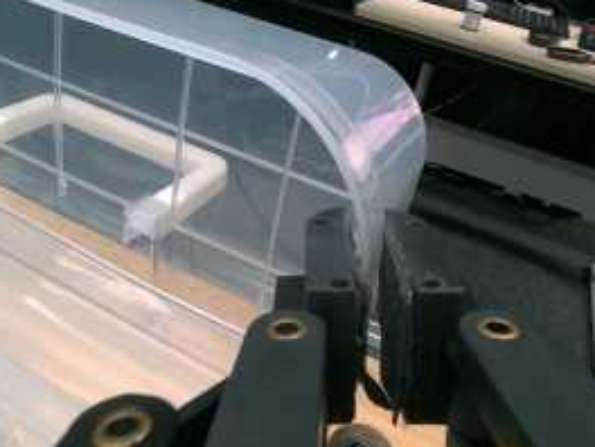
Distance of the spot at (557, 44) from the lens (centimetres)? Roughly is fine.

about 105cm

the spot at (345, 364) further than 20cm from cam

no

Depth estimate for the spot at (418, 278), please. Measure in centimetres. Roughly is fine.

about 8cm

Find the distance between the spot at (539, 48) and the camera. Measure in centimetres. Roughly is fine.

about 101cm

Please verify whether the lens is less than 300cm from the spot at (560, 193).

yes

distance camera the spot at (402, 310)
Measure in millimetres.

about 80mm

